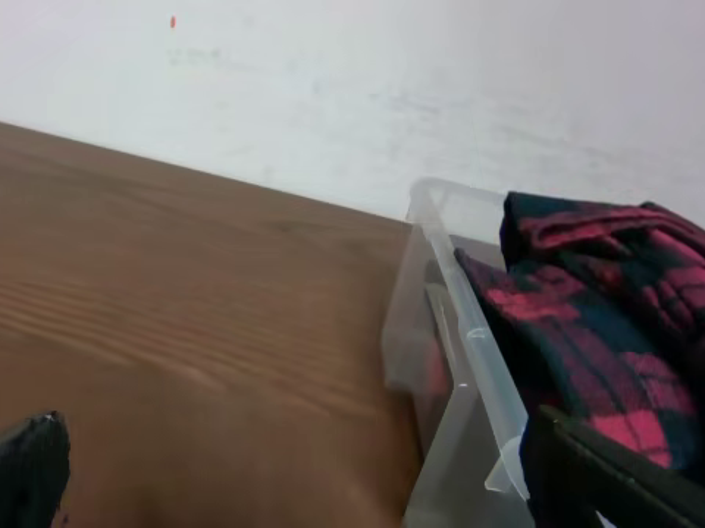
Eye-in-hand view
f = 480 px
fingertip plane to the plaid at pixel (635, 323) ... 11 cm
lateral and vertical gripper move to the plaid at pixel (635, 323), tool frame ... right by 16 cm and down by 4 cm
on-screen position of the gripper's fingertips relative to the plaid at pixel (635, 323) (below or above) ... below
